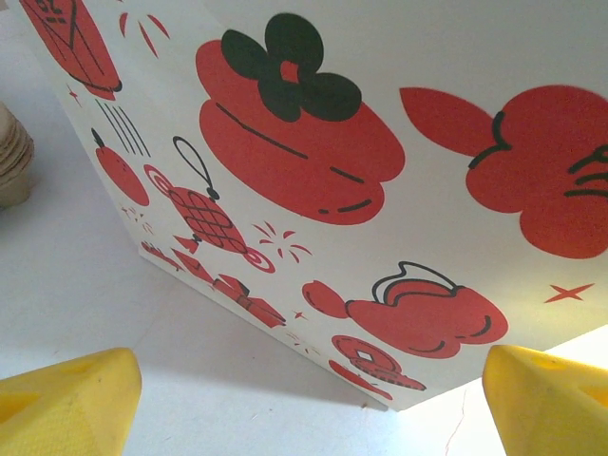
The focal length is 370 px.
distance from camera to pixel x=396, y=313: 0.140 m
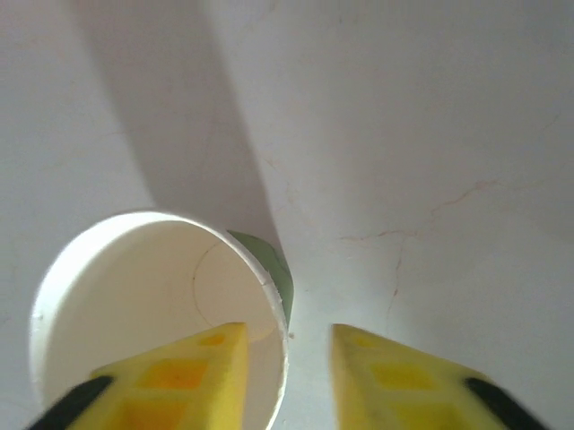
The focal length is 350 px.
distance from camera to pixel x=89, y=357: 0.131 m
